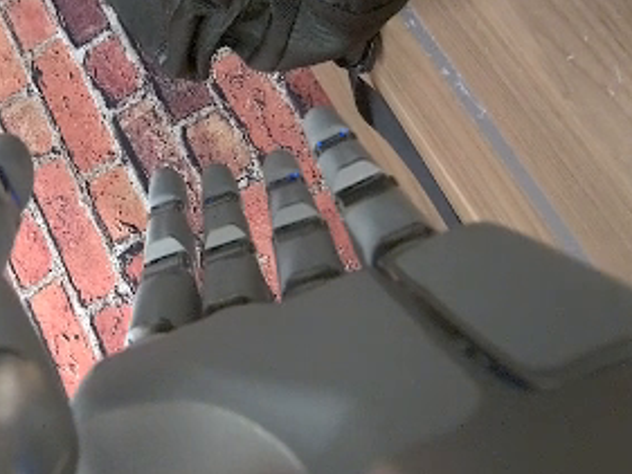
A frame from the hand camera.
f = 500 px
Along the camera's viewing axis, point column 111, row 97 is 60.3 centimeters out.
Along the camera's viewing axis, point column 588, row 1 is 24.2 centimeters out.
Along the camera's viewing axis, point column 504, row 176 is 38.1 centimeters out.
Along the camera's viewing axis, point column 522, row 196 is 37.6 centimeters out.
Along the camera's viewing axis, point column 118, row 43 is 61.5 centimeters out.
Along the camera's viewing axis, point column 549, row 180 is 33.9 centimeters out.
